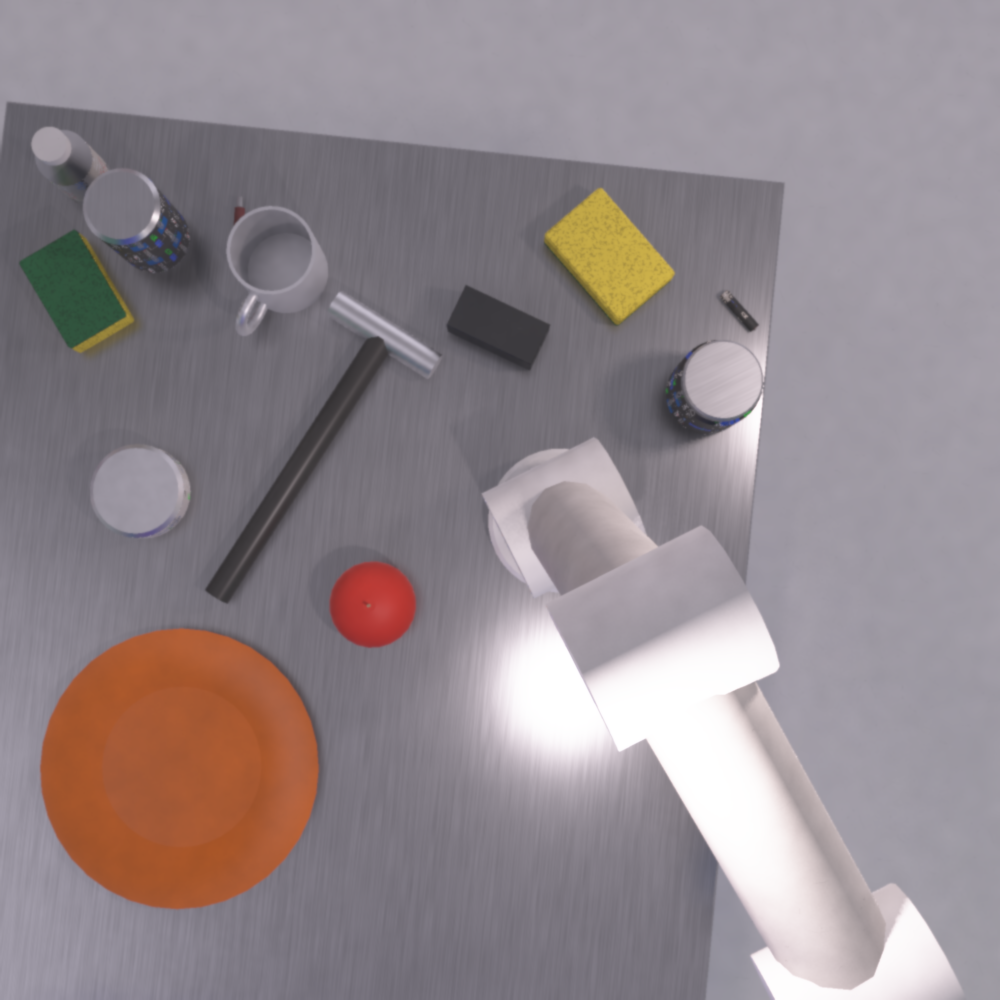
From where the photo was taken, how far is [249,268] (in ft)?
4.299

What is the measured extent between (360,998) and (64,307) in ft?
2.242

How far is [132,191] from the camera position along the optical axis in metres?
1.194

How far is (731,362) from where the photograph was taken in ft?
3.963

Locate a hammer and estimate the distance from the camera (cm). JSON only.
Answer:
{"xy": [323, 430], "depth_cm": 128.2}

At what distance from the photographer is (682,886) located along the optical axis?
4.225ft

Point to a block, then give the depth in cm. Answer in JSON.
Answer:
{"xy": [498, 327], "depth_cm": 127.4}

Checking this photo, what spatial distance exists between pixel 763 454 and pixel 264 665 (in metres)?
1.039

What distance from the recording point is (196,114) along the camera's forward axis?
2.121 meters

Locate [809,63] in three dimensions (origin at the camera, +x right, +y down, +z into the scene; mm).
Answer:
(467, -659, 2126)

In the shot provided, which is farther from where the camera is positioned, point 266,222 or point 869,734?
point 869,734

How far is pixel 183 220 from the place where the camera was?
1295 mm

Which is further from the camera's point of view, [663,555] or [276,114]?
[276,114]

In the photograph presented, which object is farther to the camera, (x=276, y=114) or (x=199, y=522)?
(x=276, y=114)

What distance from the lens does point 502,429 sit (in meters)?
1.308

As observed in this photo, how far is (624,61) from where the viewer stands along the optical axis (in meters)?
2.126

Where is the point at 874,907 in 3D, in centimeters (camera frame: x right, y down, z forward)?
(24.0, 26.1, 90.2)

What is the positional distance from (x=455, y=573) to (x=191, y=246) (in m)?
0.392

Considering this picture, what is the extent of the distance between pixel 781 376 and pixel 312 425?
3.329 ft
